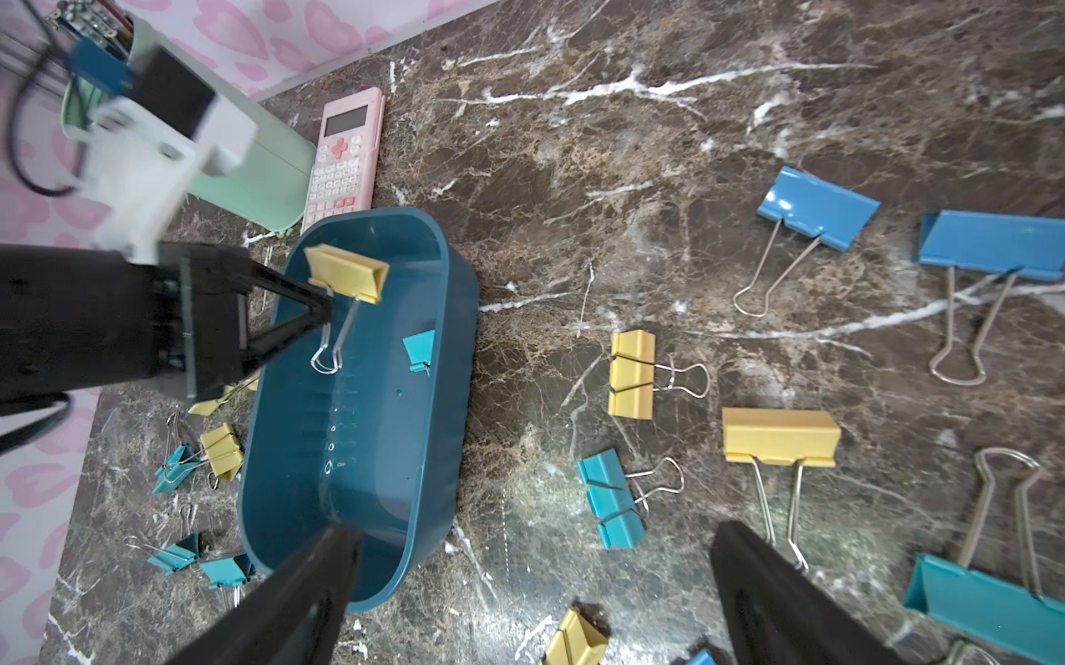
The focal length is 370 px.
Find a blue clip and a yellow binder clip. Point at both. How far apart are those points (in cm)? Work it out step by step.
Blue clip: pixel (623, 532), depth ≈ 21.5 cm
Yellow binder clip: pixel (767, 435), depth ≈ 19.7 cm
Gap across the image ≈ 9.1 cm
Depth gap = 21.5 - 19.7 = 1.8 cm
Straight-line distance = √(gap across the image² + depth gap²) = √(9.1² + 1.8²) = 9.3 cm
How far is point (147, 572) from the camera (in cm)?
41.3
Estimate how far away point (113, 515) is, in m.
0.46
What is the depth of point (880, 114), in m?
0.22
